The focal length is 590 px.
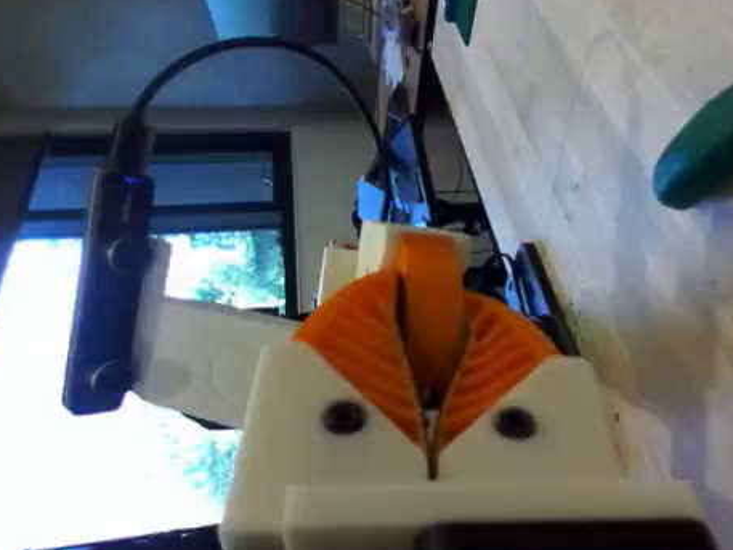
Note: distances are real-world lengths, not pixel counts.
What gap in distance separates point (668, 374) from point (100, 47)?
3.729 metres

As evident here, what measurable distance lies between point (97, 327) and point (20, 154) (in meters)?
3.889

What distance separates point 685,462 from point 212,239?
11.548 feet

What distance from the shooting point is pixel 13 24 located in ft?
10.734

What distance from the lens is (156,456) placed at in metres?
2.796

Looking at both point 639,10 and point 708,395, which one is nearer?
point 708,395

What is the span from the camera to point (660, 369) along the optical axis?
0.328 meters

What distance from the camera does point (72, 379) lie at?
0.307m

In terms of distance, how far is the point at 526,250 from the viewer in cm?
51.6

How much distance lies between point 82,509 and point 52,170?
6.673ft

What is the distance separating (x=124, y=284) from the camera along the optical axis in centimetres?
31.2

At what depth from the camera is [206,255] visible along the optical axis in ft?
11.768

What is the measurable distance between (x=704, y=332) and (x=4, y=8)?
3.842 metres

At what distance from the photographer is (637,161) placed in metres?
0.345

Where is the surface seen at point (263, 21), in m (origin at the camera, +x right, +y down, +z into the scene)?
(-0.270, -0.675, 1.577)

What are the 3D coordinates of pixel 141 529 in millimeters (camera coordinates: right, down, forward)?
(-955, 1095, 2640)

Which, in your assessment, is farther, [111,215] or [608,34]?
[608,34]

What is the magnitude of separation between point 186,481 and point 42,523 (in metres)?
0.577

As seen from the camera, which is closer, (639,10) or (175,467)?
(639,10)

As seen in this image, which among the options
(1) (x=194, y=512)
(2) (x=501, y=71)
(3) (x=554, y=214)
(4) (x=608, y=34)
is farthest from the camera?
(1) (x=194, y=512)

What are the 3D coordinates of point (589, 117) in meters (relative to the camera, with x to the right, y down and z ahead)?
(0.160, -0.113, 0.406)

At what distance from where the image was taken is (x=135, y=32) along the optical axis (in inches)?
131.73

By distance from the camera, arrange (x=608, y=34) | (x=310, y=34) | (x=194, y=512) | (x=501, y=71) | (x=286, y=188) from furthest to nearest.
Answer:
(x=286, y=188), (x=194, y=512), (x=310, y=34), (x=501, y=71), (x=608, y=34)
